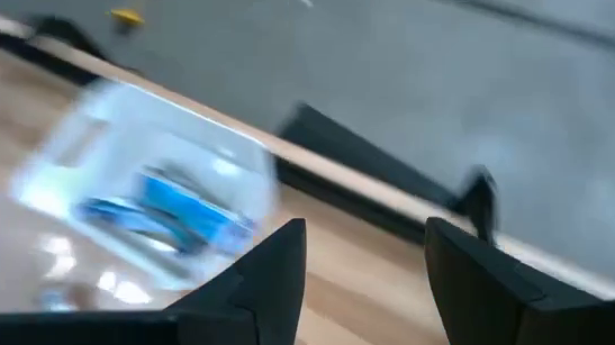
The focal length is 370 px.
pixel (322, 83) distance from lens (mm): 1317
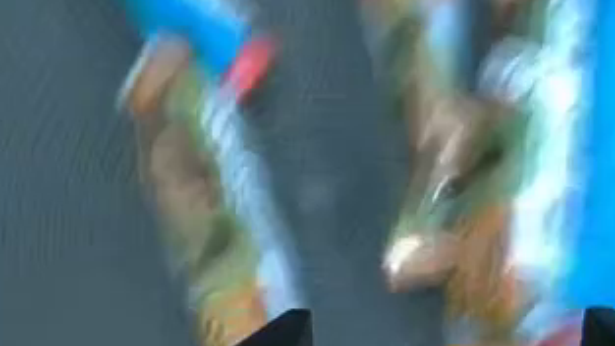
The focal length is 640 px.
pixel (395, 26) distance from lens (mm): 206
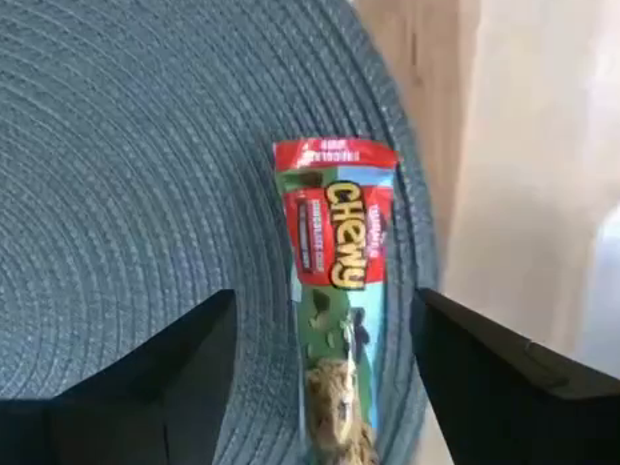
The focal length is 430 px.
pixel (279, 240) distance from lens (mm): 151
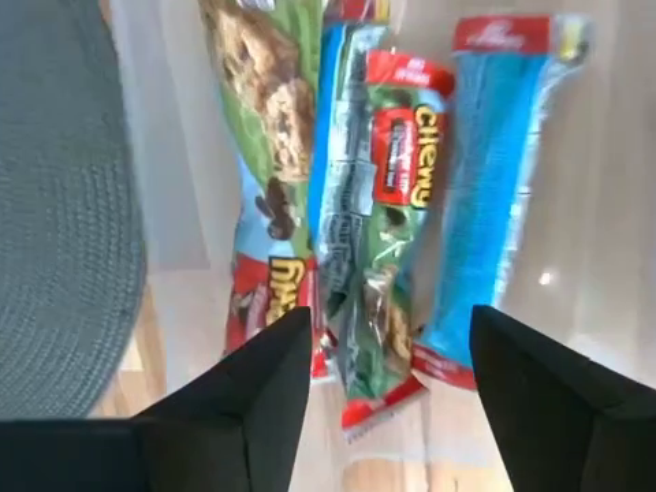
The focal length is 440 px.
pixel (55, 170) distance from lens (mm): 196
